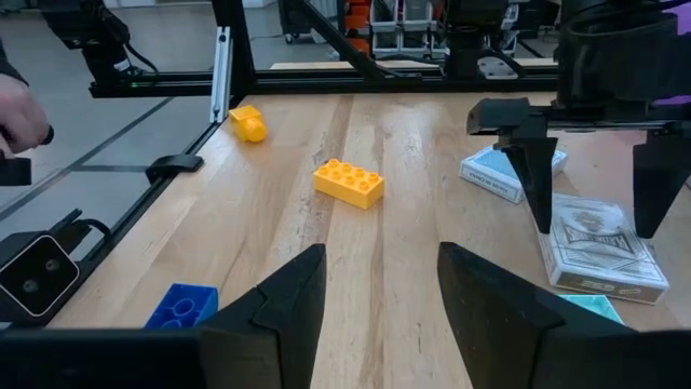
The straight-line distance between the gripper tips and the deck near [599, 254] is 21.6 centimeters.
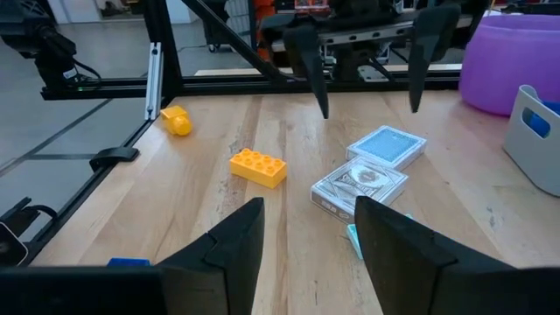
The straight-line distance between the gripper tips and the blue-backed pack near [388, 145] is 28.7 centimeters.
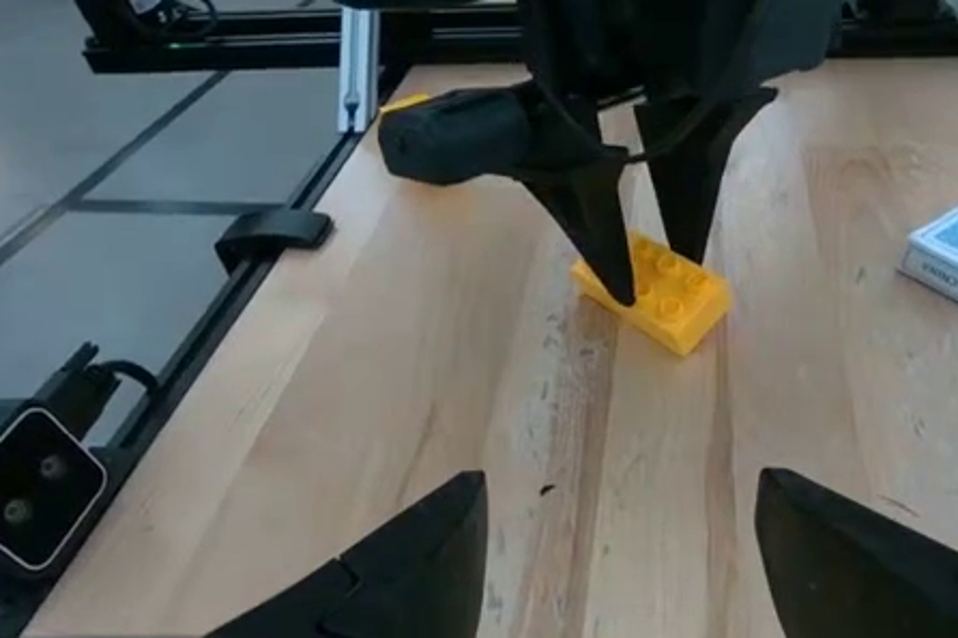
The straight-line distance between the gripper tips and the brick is 19.5 centimeters.
